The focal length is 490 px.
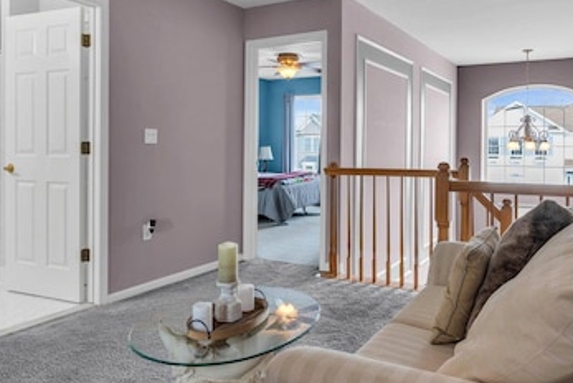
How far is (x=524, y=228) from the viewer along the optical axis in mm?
1434

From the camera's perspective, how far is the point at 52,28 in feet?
11.4

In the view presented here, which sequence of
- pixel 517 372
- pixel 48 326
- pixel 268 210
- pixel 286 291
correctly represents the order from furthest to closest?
pixel 268 210 → pixel 48 326 → pixel 286 291 → pixel 517 372

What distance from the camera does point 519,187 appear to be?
2539 millimetres

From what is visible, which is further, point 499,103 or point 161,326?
point 499,103

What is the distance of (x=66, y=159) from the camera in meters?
3.48

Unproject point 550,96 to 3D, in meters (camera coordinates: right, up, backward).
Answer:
(4.06, 1.46, -7.09)

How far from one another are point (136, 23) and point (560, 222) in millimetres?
3208

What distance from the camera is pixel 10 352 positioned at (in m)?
2.72

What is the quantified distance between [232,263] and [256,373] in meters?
0.45

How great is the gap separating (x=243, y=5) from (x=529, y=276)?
13.4 ft

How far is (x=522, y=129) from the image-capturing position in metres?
7.03

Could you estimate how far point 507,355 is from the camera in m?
0.91

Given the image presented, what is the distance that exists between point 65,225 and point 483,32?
474 cm

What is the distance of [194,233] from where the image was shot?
4.20 m

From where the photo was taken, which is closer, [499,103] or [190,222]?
[190,222]

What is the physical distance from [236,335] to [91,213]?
6.74ft

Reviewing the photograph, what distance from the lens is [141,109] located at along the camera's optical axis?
3.67 metres

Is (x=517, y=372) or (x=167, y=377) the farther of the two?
(x=167, y=377)

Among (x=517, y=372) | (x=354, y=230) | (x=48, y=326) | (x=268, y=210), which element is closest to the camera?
(x=517, y=372)

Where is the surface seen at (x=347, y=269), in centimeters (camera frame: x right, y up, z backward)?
(52, -65, -407)

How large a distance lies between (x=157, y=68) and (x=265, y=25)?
1.23 metres

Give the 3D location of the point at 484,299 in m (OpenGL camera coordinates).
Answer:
(0.62, -0.33, -1.49)
